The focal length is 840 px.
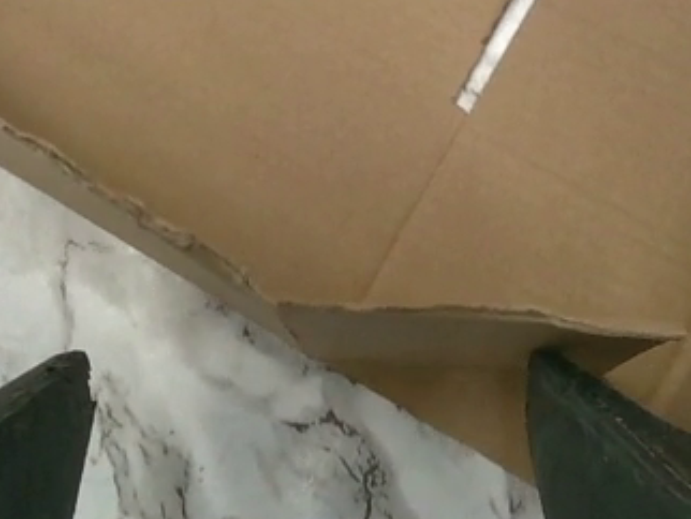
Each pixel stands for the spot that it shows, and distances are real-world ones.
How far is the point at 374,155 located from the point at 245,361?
0.170 ft

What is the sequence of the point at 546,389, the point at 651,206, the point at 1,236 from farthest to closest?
the point at 1,236
the point at 651,206
the point at 546,389

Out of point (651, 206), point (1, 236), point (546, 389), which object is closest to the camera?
point (546, 389)

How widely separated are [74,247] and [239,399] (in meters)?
0.051

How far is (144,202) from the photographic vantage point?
0.603 ft

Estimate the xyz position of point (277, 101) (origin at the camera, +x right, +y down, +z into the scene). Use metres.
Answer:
(-0.015, -0.034, 0.181)

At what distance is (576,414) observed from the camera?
0.384 feet

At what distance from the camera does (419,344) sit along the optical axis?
0.515 ft

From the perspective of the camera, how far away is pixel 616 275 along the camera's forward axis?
0.168 meters

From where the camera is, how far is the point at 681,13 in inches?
6.65

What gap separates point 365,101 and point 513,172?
34 mm

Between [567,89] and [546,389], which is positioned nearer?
[546,389]

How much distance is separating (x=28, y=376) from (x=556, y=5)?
124mm

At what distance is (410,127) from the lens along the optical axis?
17.6cm

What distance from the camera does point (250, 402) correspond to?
181mm

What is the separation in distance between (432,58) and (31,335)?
0.108m

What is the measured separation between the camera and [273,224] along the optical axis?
0.179 m

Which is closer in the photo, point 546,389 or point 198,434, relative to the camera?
point 546,389

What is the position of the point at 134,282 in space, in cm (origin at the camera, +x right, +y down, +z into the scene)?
(-4.7, 0.5, 18.6)

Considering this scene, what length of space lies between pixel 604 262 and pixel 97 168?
0.110 metres

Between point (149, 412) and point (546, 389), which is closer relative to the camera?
point (546, 389)

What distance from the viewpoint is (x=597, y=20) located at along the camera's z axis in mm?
172

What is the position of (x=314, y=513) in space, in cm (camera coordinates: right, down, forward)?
(-0.7, 5.4, 17.7)
